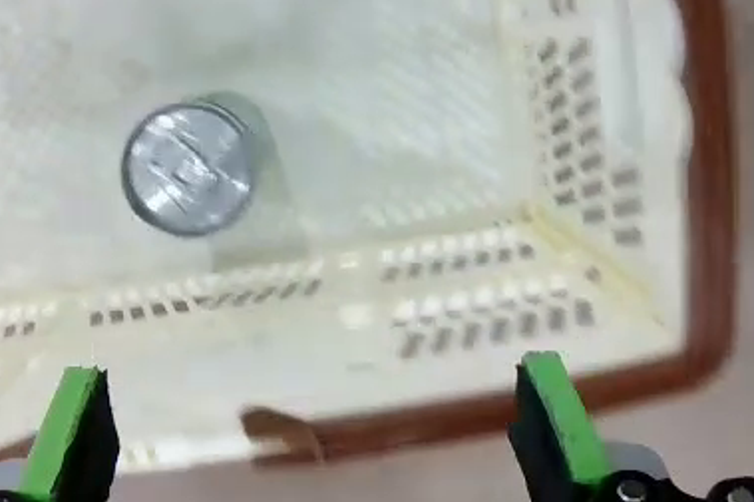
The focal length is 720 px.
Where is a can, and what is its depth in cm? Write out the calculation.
Pixel: (191, 162)
Edge pixels: (122, 165), (263, 165)
Apparent size = 263 - 122 = 141 px
Actual size ≈ 5.3 cm
Distance from the camera = focal length × actual size / apparent size = 720 × 5.3 / 141 = 27.1 cm
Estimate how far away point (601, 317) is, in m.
0.246
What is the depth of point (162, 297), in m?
0.382
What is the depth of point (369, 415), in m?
0.210
